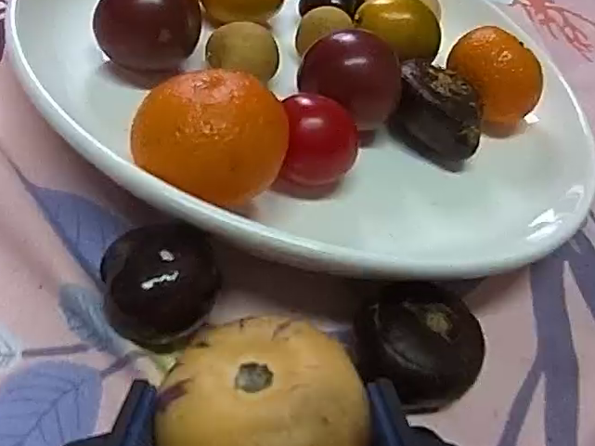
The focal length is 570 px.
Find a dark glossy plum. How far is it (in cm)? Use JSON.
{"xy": [158, 284], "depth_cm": 14.1}
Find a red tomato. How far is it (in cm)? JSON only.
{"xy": [317, 139], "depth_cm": 17.9}
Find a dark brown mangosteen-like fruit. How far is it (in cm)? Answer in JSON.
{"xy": [418, 330], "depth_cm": 15.6}
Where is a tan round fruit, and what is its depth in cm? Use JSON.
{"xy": [262, 413], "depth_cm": 10.5}
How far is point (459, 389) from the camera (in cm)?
15.4
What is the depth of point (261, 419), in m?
0.104
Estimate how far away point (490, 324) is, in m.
0.190
